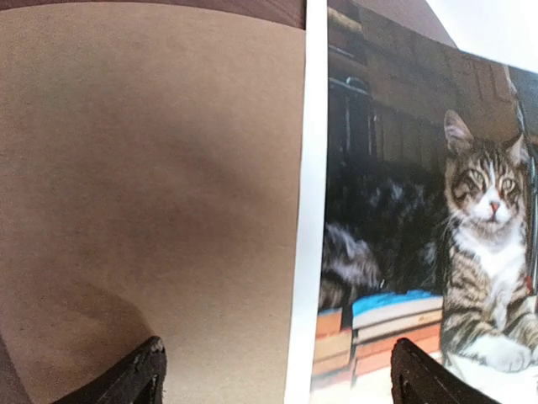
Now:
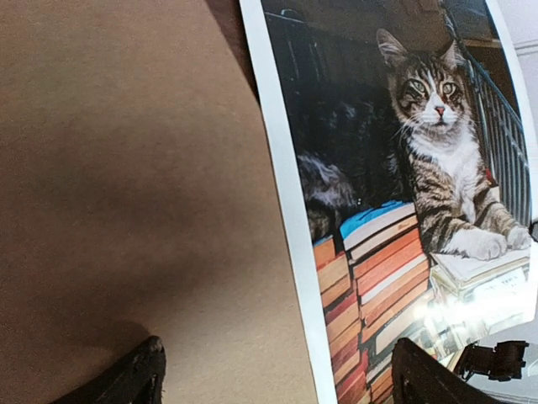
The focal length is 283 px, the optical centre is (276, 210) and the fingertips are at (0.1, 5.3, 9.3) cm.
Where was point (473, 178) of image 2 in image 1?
[513, 284]
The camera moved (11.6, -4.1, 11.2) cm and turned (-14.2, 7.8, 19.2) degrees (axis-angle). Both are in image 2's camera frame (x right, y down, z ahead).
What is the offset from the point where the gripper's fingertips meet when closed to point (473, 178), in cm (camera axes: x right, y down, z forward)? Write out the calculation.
Match in image 1: (513, 284)
Lens distortion: too large to triangulate
Depth: about 20.9 cm
Right of the camera: about 17.6 cm
Down from the camera: about -2.8 cm
Offset = (right, down, depth) - fingertips = (17.6, -2.8, 20.9) - (0.1, 5.3, 9.3) = (17.5, -8.1, 11.6) cm
Between the fingers? no
